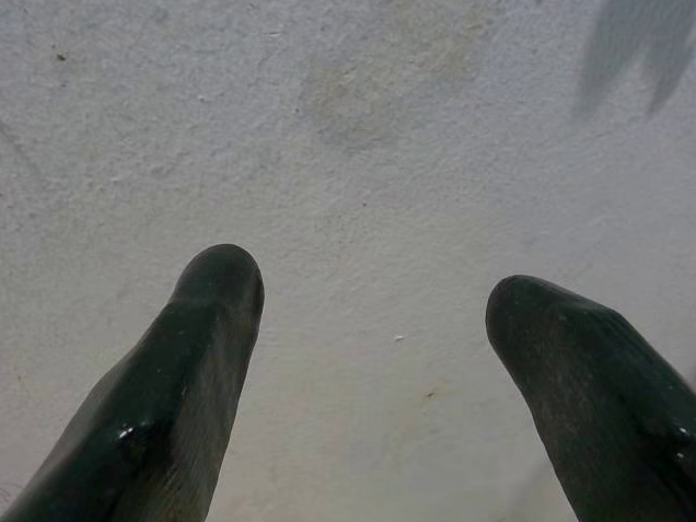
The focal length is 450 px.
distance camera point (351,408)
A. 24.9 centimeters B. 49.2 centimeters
A.
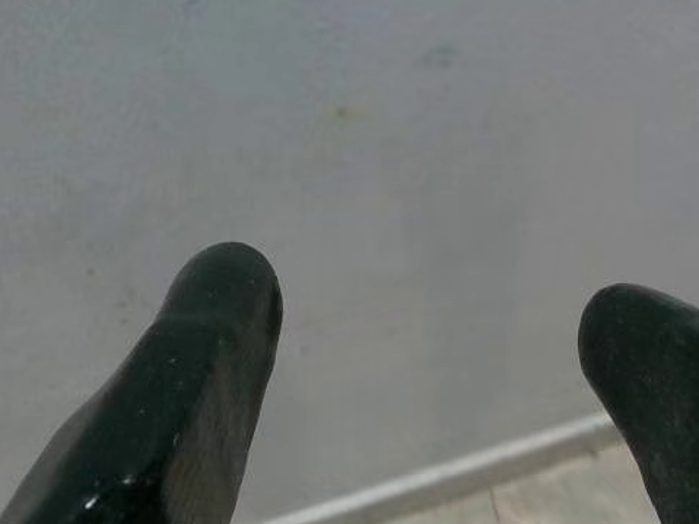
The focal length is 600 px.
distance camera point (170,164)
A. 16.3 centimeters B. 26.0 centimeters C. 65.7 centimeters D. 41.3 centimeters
D.
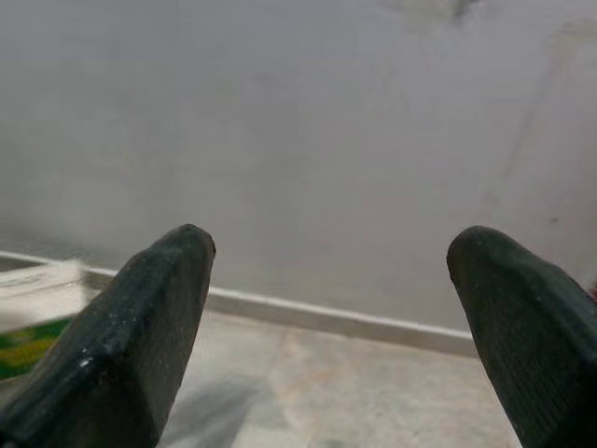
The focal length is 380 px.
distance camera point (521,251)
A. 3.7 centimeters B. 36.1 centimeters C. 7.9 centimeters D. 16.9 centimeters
C.
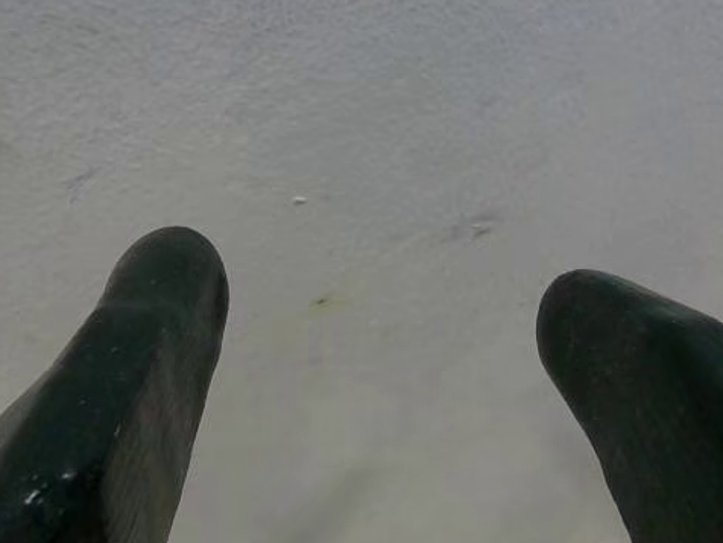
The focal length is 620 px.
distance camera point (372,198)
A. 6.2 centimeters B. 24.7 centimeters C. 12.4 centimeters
B.
